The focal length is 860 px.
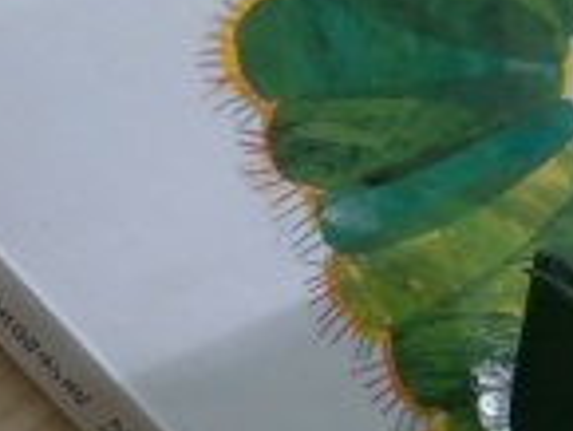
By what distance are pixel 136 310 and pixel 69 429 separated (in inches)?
0.86

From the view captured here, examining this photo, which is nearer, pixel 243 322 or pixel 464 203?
pixel 243 322

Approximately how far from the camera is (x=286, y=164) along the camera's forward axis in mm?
124

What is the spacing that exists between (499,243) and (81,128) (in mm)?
62

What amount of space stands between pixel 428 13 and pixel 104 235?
6.2cm

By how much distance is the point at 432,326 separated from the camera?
0.402 ft

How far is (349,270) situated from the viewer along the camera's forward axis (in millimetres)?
121

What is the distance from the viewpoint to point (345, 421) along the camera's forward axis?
117 mm

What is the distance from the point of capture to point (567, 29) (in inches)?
5.84

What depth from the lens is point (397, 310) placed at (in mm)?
122

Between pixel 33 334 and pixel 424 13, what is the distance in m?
0.07

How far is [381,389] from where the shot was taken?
0.12 m

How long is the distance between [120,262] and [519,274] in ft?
0.19

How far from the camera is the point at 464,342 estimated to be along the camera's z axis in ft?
0.40

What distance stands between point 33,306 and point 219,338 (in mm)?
26

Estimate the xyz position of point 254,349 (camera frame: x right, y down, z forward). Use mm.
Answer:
(-5, 18, 117)

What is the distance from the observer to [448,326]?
123mm

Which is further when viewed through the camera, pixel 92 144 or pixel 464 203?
pixel 464 203

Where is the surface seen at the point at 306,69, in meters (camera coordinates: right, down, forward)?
(0.002, -0.021, 0.130)

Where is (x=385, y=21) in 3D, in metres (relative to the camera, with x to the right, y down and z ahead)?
(0.014, -0.029, 0.135)
